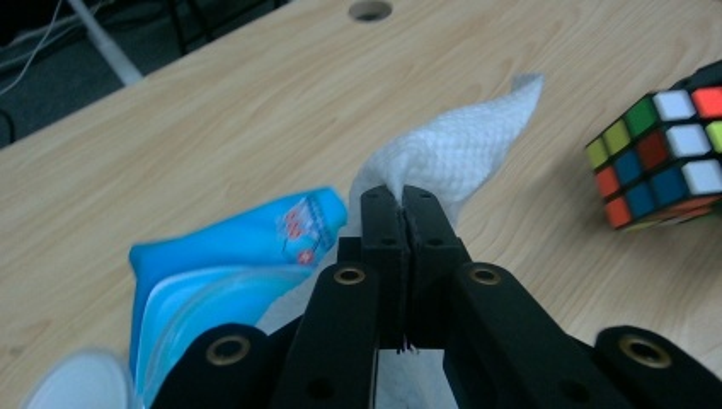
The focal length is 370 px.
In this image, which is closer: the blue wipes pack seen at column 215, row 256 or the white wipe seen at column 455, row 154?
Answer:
white wipe
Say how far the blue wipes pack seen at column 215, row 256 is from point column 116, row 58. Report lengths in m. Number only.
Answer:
1.581
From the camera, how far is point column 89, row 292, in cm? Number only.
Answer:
24.8
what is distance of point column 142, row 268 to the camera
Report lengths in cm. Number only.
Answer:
17.4
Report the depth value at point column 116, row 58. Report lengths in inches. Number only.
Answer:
54.3
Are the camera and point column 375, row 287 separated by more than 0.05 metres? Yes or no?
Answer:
Yes.
